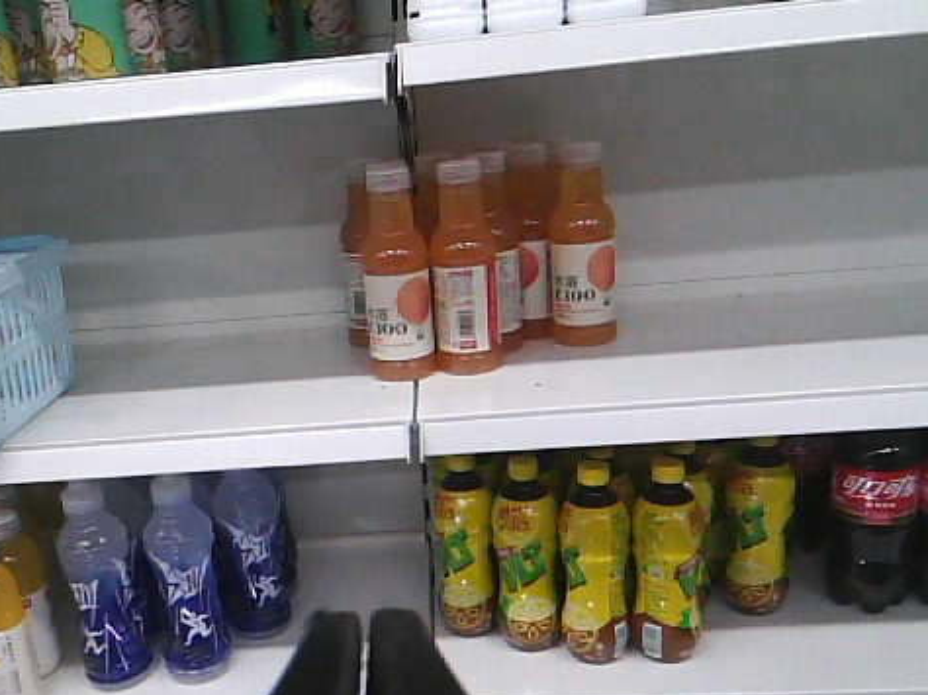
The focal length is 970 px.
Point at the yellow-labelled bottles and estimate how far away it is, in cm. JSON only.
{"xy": [584, 549], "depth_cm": 94.1}
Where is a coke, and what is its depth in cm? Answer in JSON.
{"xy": [876, 511], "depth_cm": 97.5}
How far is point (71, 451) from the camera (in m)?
0.861
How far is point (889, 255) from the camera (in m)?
1.093
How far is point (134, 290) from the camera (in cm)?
117.2
